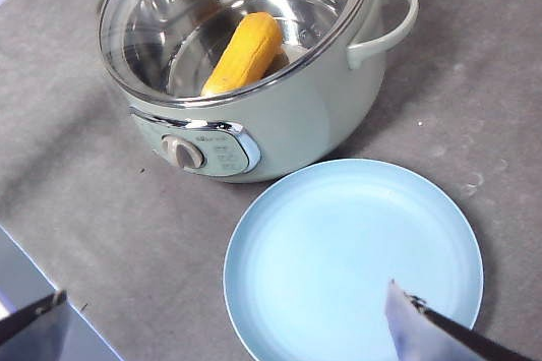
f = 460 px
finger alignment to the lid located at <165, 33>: 6.8 centimeters left, 7.5 centimeters up
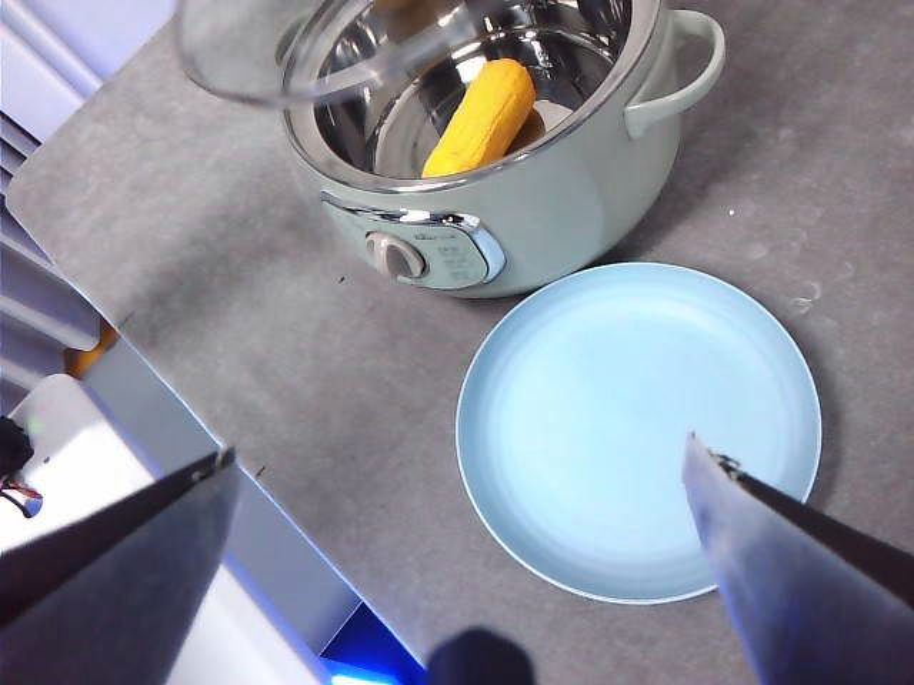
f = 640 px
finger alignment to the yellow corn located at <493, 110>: 1.7 centimeters right, 6.0 centimeters up
